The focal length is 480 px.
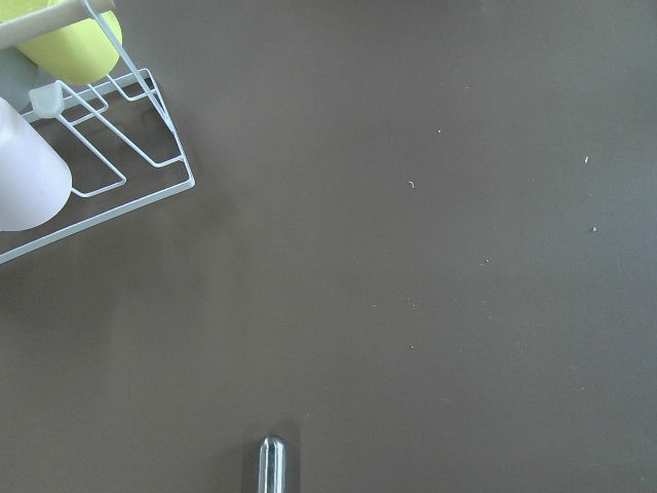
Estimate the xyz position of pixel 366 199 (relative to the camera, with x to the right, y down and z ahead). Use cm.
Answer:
(3.7, -4.8, 46.1)

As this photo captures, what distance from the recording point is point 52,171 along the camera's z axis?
353 millimetres

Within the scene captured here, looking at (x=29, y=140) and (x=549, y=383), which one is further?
(x=549, y=383)

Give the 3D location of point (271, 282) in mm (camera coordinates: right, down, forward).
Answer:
(-53, 31, 441)

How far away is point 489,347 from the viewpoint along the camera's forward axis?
429 mm

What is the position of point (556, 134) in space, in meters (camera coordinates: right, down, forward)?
(0.229, -0.116, 0.479)

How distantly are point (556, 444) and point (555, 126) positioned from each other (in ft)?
0.990

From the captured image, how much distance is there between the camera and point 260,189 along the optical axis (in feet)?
1.516

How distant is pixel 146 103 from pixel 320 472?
38.7 centimetres

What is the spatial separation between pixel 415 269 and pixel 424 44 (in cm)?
24.2

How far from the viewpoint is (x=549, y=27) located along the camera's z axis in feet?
1.668

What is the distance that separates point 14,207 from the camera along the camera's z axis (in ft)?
1.109

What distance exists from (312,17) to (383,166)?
184mm

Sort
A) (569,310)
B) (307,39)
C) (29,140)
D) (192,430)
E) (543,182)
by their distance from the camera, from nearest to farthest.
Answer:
(29,140), (192,430), (569,310), (543,182), (307,39)

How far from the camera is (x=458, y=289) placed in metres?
0.441

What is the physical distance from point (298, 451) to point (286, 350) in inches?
3.33

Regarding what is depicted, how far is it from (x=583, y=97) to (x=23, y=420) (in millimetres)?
612

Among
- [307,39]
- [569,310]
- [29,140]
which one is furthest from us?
[307,39]

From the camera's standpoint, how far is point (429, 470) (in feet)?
1.325

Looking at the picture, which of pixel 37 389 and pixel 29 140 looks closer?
pixel 29 140

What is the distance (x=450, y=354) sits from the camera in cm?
42.7

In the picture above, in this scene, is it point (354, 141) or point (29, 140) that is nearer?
point (29, 140)

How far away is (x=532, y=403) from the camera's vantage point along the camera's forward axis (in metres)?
0.418
